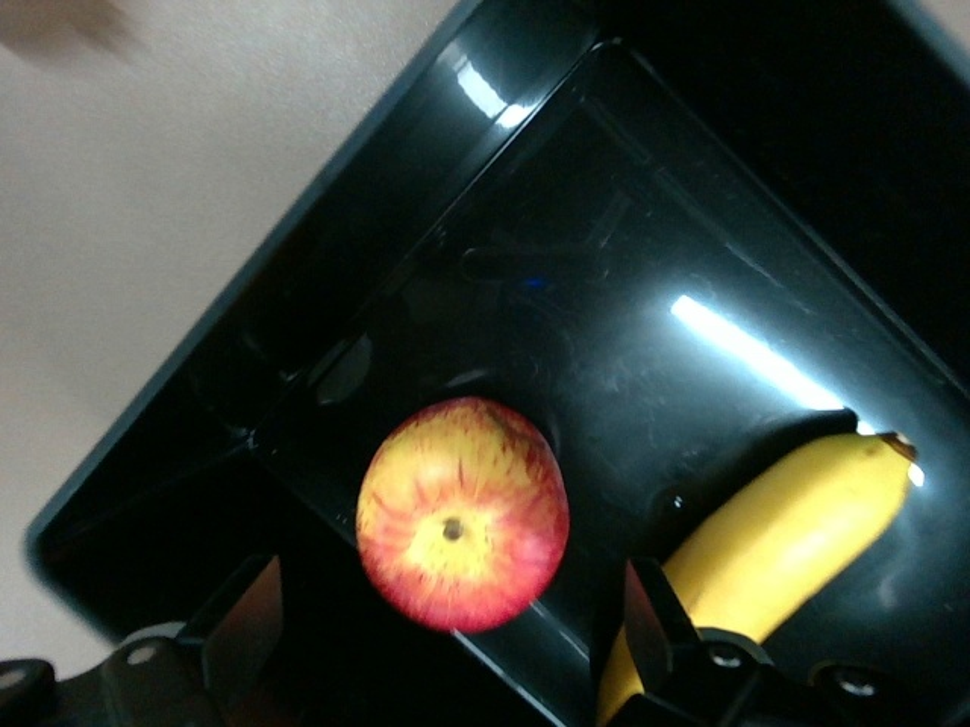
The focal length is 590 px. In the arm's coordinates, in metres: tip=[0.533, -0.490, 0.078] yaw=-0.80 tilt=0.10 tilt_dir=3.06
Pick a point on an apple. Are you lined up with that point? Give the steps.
Apple: pixel (463, 508)
Spot straight below the gripper: (458, 569)
Offset right in the image ~ 0.002 m
Offset up in the image ~ 0.019 m
Image right, in the arm's axes = (cos(yaw), sin(yaw)) = (cos(-0.80), sin(-0.80)) = (0.697, -0.717)
Image up, in the arm's axes = (-sin(yaw), cos(yaw)) = (0.717, 0.697)
Move = offset right * image right + offset up * image up = 0.002 * (0.697, -0.717) + 0.019 * (0.717, 0.697) = (0.015, 0.012) m
New position = tip + move = (0.533, -0.490) + (0.015, 0.012) = (0.548, -0.478) m
Length of the move = sqrt(0.015**2 + 0.012**2) = 0.019 m
Lined up (within 0.02 m)? 0.019 < 0.02, so yes
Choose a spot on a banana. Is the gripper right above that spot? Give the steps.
Banana: pixel (820, 506)
Spot straight below the gripper: (458, 569)
Offset right in the image ~ 0.120 m
Offset up in the image ~ 0.007 m
Image right, in the arm's axes = (cos(yaw), sin(yaw)) = (cos(-0.80), sin(-0.80)) = (0.697, -0.717)
Image up, in the arm's axes = (-sin(yaw), cos(yaw)) = (0.717, 0.697)
Move = offset right * image right + offset up * image up = 0.120 * (0.697, -0.717) + 0.007 * (0.717, 0.697) = (0.089, -0.081) m
New position = tip + move = (0.533, -0.490) + (0.089, -0.081) = (0.622, -0.571) m
Length of the move = sqrt(0.089**2 + (-0.081)**2) = 0.120 m
Lined up (within 0.02 m)? 0.120 >= 0.02, so no
